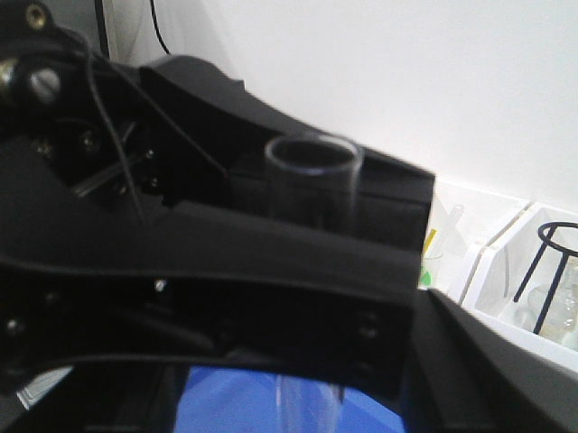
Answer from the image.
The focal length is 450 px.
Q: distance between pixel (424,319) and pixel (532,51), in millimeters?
~584 mm
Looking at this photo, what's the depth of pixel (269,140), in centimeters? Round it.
~11 cm
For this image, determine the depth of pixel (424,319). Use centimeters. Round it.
~10 cm
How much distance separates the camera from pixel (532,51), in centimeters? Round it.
~56 cm
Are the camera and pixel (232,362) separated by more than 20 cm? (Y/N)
N
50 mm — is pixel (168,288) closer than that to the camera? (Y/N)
N
